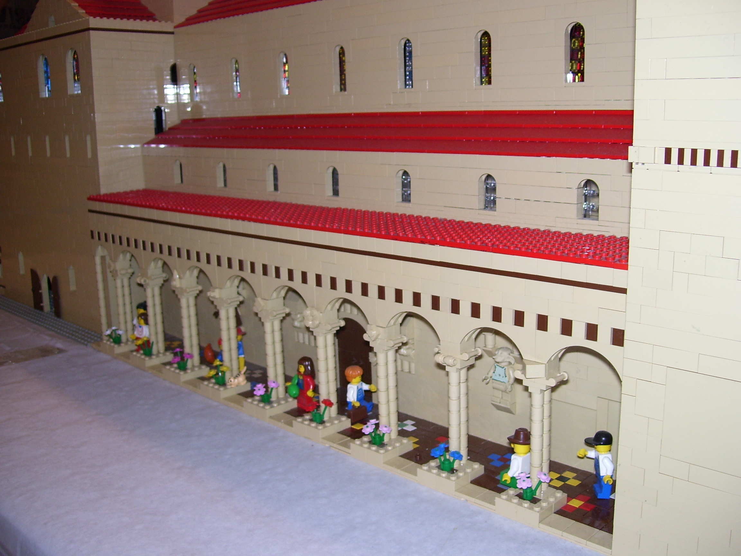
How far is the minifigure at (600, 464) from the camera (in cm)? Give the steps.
Edges: (598, 430), (602, 499)
True span ≈ 4.3 cm
Span in pixels = √((602 − 598)² + (499 − 430)²) = 69 px
Focal length ≈ 770 px
Depth = focal length × true span / span in pixels = 770 × 4.3 / 69 = 48.0 cm
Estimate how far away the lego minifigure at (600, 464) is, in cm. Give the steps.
Edges: (597, 430), (601, 499)
True span ≈ 4.3 cm
Span in pixels = √((601 − 597)² + (499 − 430)²) = 69 px
Depth = focal length × true span / span in pixels = 770 × 4.3 / 69 = 48.0 cm
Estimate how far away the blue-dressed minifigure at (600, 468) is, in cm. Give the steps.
Edges: (599, 430), (603, 499)
True span ≈ 4.3 cm
Span in pixels = √((603 − 599)² + (499 − 430)²) = 69 px
Depth = focal length × true span / span in pixels = 770 × 4.3 / 69 = 48.0 cm
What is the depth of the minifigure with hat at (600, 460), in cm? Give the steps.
Edges: (598, 430), (602, 499)
True span ≈ 4.3 cm
Span in pixels = √((602 − 598)² + (499 − 430)²) = 69 px
Depth = focal length × true span / span in pixels = 770 × 4.3 / 69 = 48.0 cm
